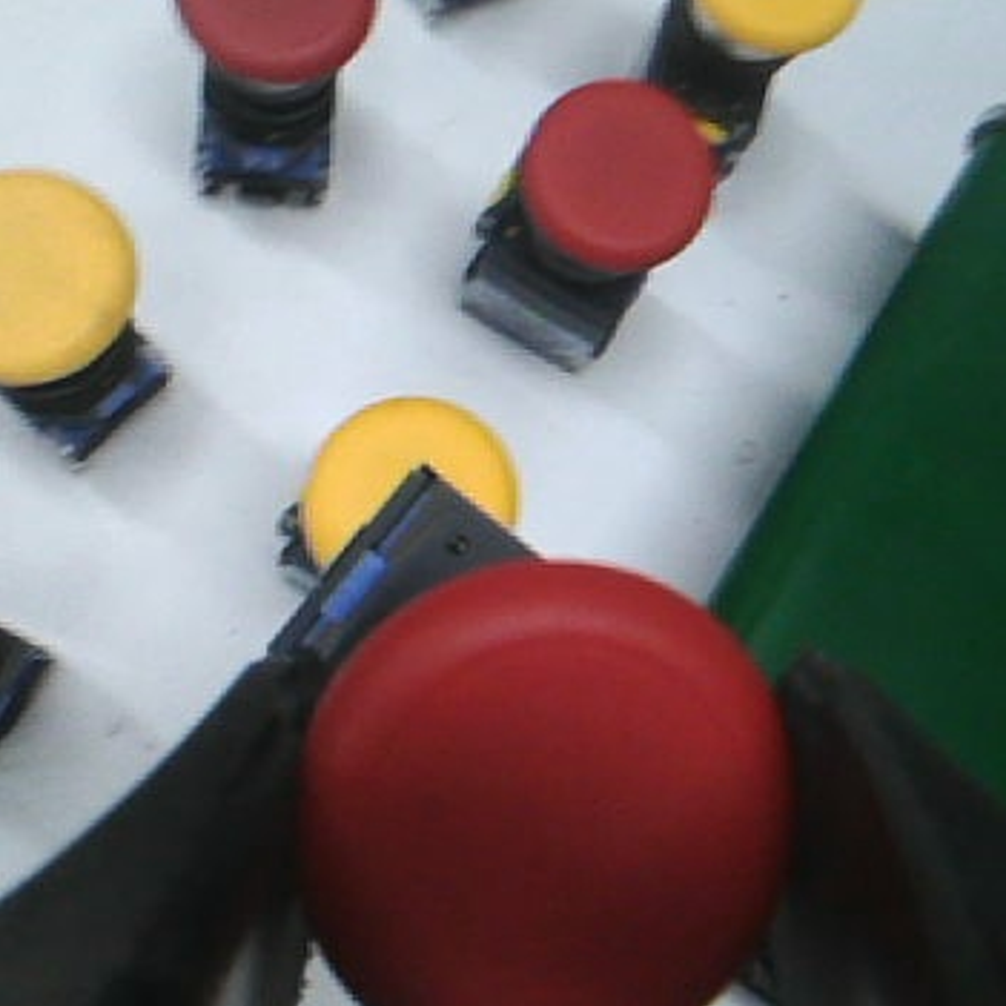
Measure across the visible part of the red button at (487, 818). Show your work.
True size ≈ 3.9 cm
Endpoints: (302, 818), (789, 818)
Size in the image = 789 - 302 = 487 px
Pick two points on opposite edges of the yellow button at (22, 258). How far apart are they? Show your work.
True size ≈ 3.8 cm
Endpoints: (22, 173), (22, 385)
Size in the image = 385 - 173 = 212 px
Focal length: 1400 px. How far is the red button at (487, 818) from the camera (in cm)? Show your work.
Distance = focal length · true size / size in the image = 1400 · 3.9 / 487 = 11.2 cm
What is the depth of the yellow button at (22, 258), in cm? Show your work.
Distance = focal length · true size / size in the image = 1400 · 3.8 / 212 = 25.1 cm
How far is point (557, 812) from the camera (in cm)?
10.9
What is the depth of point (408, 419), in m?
0.253
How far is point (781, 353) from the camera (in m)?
0.352
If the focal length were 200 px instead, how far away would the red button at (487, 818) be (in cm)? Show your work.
Distance = focal length · true size / size in the image = 200 · 3.9 / 487 = 1.6 cm
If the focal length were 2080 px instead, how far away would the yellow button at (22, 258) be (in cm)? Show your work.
Distance = focal length · true size / size in the image = 2080 · 3.8 / 212 = 37.3 cm
